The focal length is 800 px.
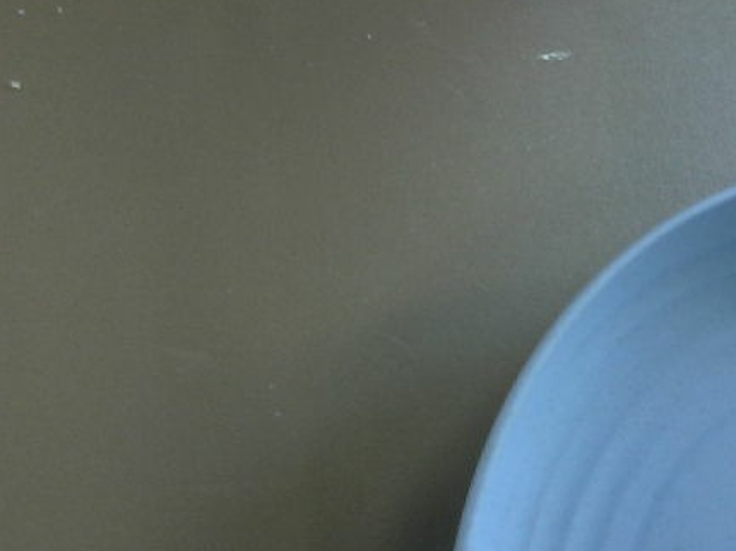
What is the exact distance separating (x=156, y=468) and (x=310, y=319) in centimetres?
4.4

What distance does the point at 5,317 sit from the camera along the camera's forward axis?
16.8cm

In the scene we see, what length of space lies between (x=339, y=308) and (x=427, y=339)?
0.069ft

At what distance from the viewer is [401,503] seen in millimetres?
169

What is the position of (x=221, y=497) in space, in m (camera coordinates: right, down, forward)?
(-0.030, 0.045, 0.164)

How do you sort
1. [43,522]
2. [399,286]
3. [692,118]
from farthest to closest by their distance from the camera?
1. [692,118]
2. [399,286]
3. [43,522]

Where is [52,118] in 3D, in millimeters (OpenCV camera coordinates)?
(-70, -35, 182)

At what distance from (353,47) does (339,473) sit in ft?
0.338

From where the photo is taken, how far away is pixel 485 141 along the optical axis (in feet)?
0.645

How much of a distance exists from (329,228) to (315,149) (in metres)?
0.020

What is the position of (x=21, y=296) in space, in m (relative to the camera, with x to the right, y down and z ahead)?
(-0.072, 0.004, 0.170)

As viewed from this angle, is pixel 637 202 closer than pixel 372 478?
No

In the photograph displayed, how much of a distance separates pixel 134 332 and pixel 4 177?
0.045 meters

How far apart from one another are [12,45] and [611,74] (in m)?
0.147

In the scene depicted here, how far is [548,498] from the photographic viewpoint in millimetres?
168

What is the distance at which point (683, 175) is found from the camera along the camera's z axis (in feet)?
0.666

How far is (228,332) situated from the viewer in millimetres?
174

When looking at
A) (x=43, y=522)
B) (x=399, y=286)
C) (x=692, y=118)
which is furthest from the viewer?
(x=692, y=118)

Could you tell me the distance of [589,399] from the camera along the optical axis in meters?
0.174

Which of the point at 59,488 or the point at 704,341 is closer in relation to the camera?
the point at 59,488

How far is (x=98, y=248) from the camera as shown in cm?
17.5

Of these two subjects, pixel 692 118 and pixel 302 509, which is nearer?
pixel 302 509

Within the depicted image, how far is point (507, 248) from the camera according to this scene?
0.621 ft
